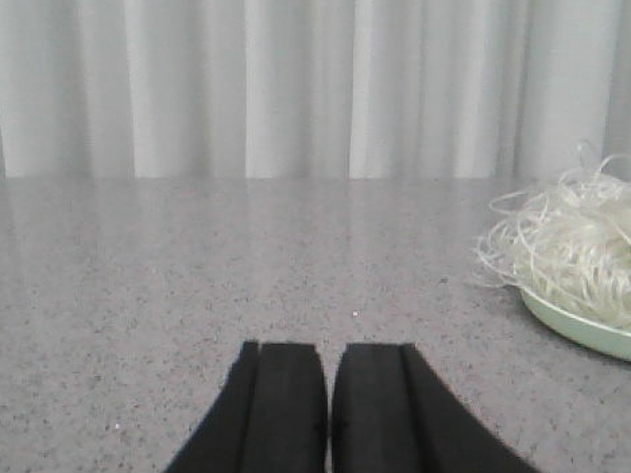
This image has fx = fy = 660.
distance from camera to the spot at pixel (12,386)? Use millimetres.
about 338mm

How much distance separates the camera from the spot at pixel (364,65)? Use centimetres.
about 76.0cm

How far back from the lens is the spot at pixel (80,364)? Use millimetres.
about 359mm

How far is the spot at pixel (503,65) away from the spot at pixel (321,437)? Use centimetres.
about 75.3cm

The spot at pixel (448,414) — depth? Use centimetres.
about 9.1cm

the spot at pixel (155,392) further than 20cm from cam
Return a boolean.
true

